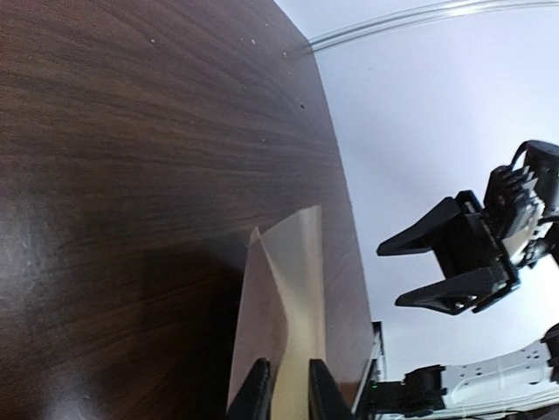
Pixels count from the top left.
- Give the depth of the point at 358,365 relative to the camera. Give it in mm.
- 466 mm.
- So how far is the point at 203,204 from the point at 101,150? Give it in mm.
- 79 mm.
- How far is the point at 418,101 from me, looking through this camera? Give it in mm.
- 584 mm.
